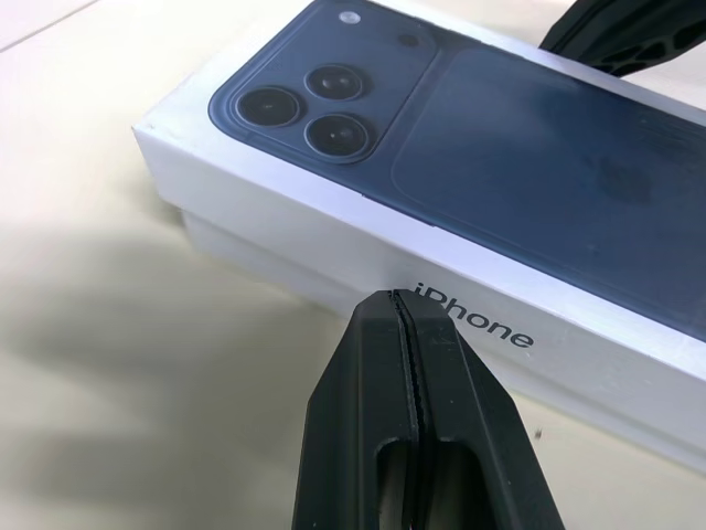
Compute the depth of the point at (278, 49) in camera coordinates. A rough figure will do. Tell me briefly.
Answer: 12 centimetres from the camera.
If you stretched a string from the point at (257, 101) straight to the point at (132, 260), how long would it be? A rough figure will do. Tell me briefly.
Answer: About 6 centimetres.
Estimate the camera's range to the point at (200, 460). A rough figure will do. Tell me briefly.
Answer: 10 centimetres, roughly.
How far into the scene is the point at (257, 101), counting from the camera? A rough figure will do. Answer in a sentence.
Answer: I'd say 10 centimetres.
So how far away from us is the point at (504, 426) in this picture? A rough figure will do. Answer in a sentence.
Answer: I'd estimate 6 centimetres.
does the point at (489, 268) exceed 4 centimetres in distance from the camera
True or false?
Answer: true
Tell me the distance between the point at (278, 49) and the point at (299, 250). A rough figure will do. Answer in a sentence.
Answer: I'd say 6 centimetres.
Work out how far the point at (299, 250) is from the camera's viewpoint. A rough figure will do. Answer in a sentence.
Answer: It's roughly 10 centimetres from the lens.
